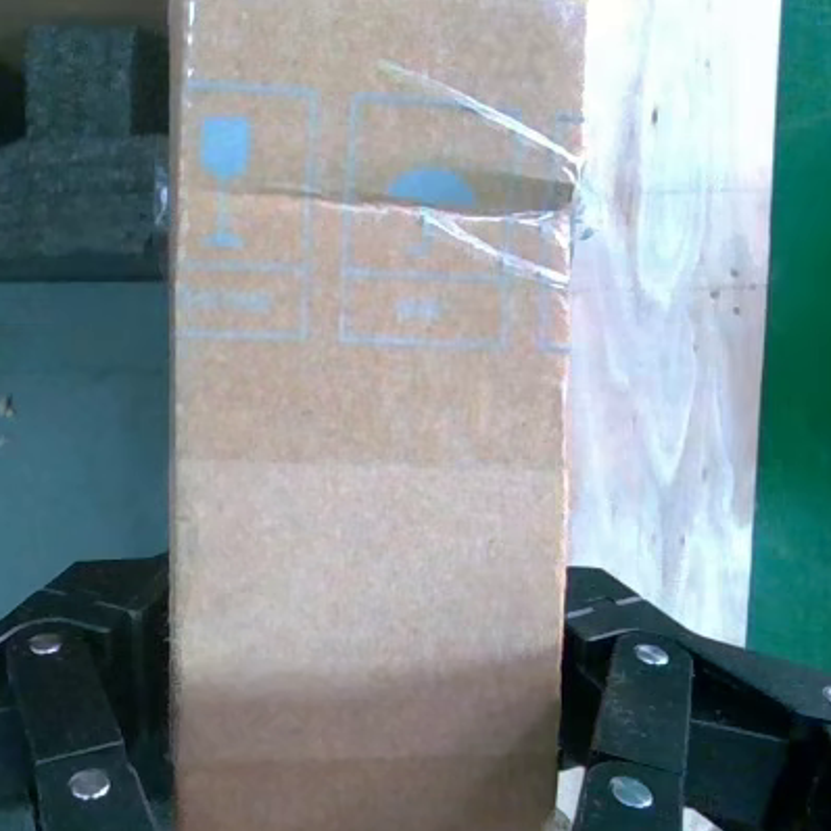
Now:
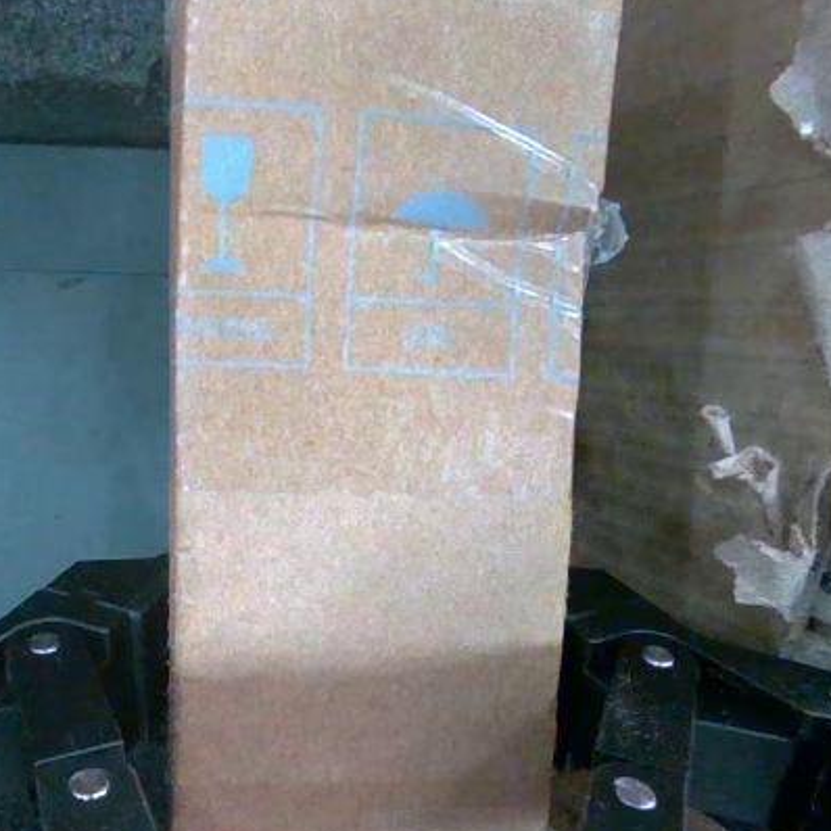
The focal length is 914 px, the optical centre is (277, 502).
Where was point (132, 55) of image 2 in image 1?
[134, 235]
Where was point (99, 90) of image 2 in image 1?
[113, 257]
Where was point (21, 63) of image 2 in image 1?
[62, 243]
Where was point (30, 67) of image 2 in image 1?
[67, 246]
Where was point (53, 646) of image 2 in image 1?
on the gripper
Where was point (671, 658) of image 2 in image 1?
on the gripper
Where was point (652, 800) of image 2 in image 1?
on the gripper
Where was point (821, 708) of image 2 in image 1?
on the gripper
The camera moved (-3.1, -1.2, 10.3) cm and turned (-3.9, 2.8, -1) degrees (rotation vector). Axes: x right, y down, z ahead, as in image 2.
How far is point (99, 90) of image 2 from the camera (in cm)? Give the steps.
Match in image 1: (113, 257)
Lens distortion: small
Without the rotation = (113, 257) rotated by (3.9, -2.8, 1) degrees = (67, 183)
Shift in y = 183 - 90 = 93 px
Pixels from centre = 183 - 502 = -319 px
Depth = (focal length · move down - pixels from centre · move ahead) / shift = (914 · (-1.2) - (-319) · 10.3) / 93 = (-1096.8 - (-3285.7)) / 93 = 2188.9 / 93 = 23.5 cm
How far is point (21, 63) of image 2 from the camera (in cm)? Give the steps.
Match in image 1: (62, 243)
Lens distortion: small
Without the rotation = (62, 243) rotated by (3.9, -2.8, 1) degrees = (14, 166)
Shift in y = 166 - 63 = 103 px
Pixels from centre = 166 - 502 = -336 px
Depth = (focal length · move down - pixels from centre · move ahead) / shift = (914 · (-1.2) - (-336) · 10.3) / 103 = (-1096.8 - (-3460.8)) / 103 = 2364 / 103 = 23.0 cm
